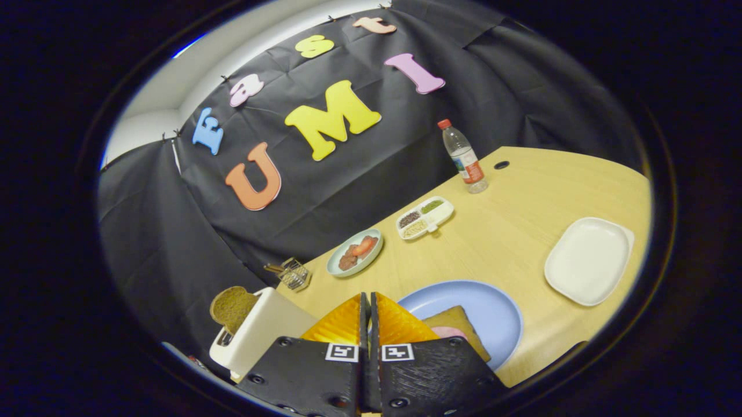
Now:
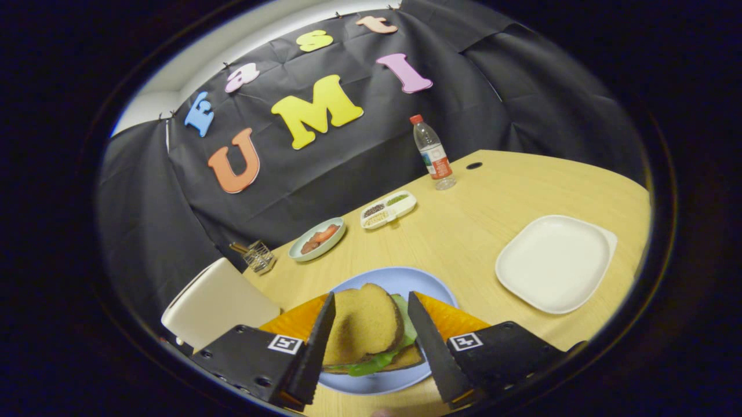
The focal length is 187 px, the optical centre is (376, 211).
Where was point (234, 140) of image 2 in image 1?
[250, 156]
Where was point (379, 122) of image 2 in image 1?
[399, 126]
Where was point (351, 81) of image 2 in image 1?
[363, 86]
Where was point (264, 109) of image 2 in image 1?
[276, 121]
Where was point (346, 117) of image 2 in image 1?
[364, 123]
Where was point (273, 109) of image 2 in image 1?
[287, 120]
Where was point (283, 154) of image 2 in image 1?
[304, 166]
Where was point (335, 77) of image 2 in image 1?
[346, 83]
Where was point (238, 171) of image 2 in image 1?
[259, 187]
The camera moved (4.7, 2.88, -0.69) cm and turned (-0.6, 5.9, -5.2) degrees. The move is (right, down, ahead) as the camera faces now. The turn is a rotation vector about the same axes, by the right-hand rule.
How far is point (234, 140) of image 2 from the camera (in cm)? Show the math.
In image 1: (250, 156)
Lens distortion: too large to triangulate
Depth by eye ~ 67.1 cm
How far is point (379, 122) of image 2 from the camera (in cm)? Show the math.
In image 1: (399, 126)
Lens distortion: too large to triangulate
Depth by eye ~ 72.6 cm
